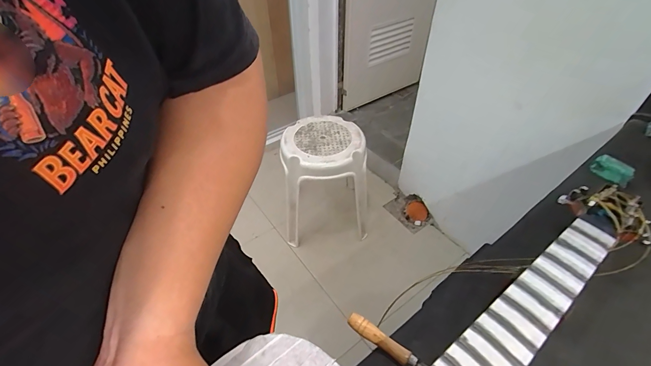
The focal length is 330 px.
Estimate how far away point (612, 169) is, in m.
0.557
